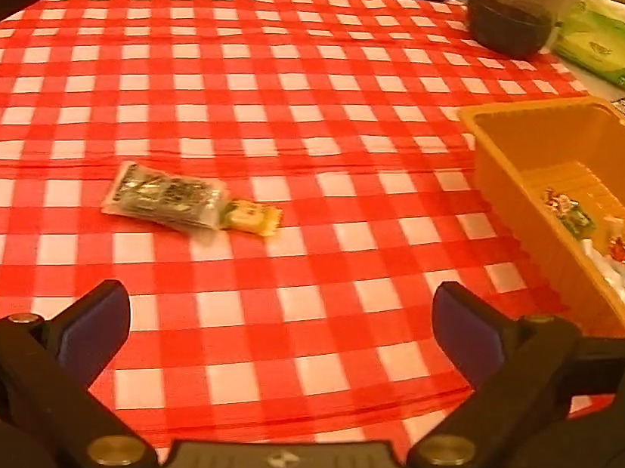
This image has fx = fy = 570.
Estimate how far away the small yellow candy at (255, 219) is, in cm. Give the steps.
True span ≈ 4.2 cm
Endpoints: (225, 212), (279, 225)
Span in pixels = √((279 - 225)² + (225 - 212)²) = 56 px
Depth = focal length × true span / span in pixels = 570 × 4.2 / 56 = 42.8 cm
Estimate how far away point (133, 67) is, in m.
0.57
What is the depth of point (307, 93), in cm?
57.4
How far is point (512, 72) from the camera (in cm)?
68.1
